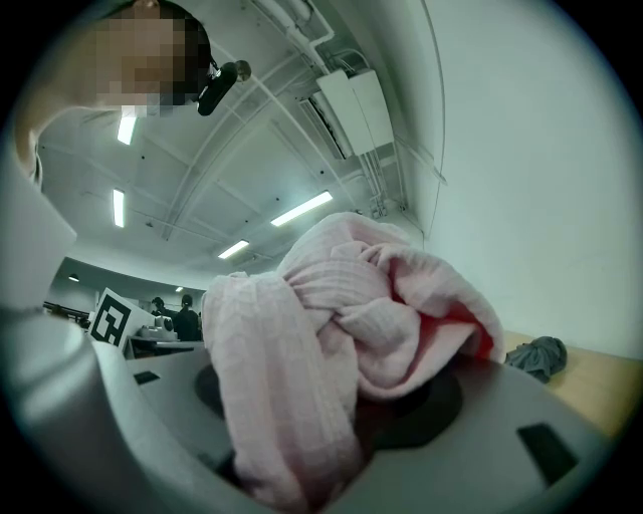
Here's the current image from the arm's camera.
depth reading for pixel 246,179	2.43 m
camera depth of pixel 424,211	2.13 m
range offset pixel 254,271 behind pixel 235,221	1.62 m
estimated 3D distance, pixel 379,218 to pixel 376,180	1.13 m
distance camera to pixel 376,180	2.42 m
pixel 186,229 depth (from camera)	3.01 m
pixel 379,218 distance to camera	3.39 m
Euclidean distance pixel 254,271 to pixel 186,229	2.53 m
